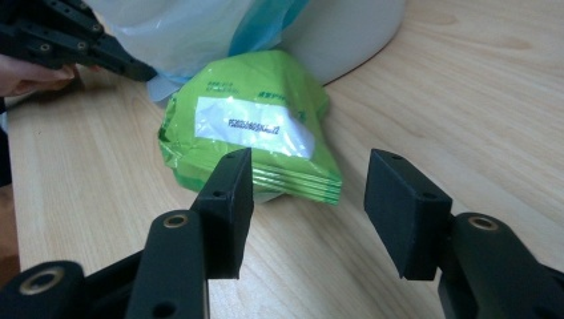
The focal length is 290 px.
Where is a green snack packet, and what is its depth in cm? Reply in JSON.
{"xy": [252, 103], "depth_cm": 13.4}
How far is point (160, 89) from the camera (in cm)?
22.9
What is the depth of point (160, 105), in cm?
23.0
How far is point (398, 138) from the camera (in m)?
0.173
